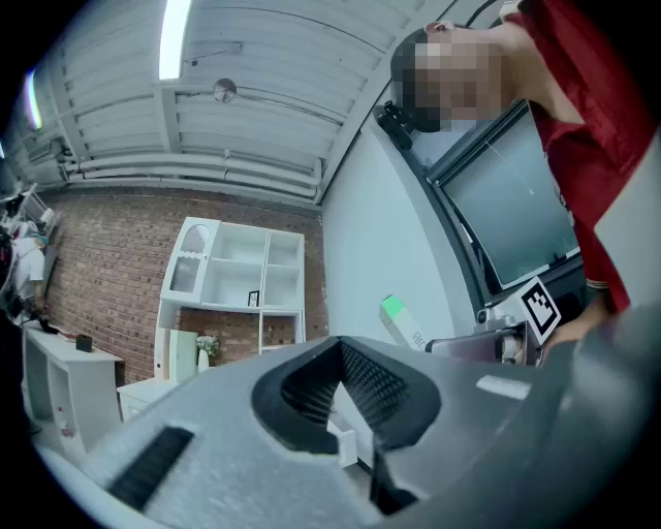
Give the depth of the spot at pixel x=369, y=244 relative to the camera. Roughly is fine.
1048 millimetres
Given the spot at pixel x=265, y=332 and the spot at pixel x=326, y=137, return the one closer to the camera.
The spot at pixel x=265, y=332
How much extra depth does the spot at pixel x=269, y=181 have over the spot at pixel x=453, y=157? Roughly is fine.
790 millimetres
